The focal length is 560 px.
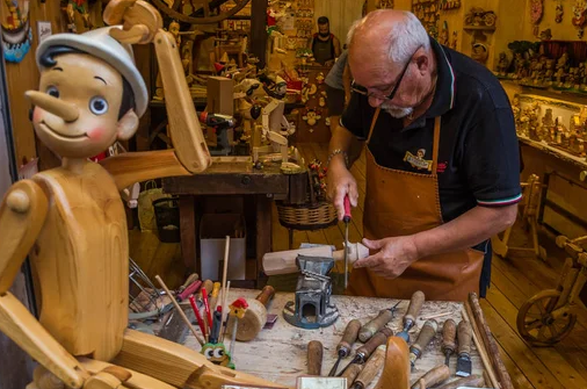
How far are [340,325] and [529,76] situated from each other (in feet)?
14.6

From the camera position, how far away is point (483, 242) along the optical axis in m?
2.01

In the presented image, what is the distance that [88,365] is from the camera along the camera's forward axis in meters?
1.12

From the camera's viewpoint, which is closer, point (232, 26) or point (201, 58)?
point (201, 58)

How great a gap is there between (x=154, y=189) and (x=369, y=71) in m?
3.60

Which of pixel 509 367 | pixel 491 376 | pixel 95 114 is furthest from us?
pixel 509 367

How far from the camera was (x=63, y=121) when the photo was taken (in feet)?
3.46

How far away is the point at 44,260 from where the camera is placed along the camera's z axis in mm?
1100

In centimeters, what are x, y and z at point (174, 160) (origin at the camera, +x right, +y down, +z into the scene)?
(-26, -7, 122)

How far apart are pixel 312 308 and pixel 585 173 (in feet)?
9.73

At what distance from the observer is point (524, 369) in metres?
3.10

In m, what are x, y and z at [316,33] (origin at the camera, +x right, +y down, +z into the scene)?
(0.40, -2.83, 9.83)

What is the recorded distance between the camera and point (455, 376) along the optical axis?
142cm

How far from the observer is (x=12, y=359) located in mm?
1314

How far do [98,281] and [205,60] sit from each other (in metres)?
4.21

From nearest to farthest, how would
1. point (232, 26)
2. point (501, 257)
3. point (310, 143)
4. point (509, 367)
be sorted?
point (509, 367) < point (501, 257) < point (232, 26) < point (310, 143)

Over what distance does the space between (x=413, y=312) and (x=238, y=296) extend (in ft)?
1.82

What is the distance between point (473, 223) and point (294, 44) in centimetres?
876

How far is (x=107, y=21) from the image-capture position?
112cm

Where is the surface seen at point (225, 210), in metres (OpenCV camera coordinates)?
(-0.52, 0.13, 4.36)

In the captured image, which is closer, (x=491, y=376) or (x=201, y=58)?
(x=491, y=376)

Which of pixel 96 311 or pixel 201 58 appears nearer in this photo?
pixel 96 311

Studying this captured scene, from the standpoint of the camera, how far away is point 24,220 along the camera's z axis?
102cm
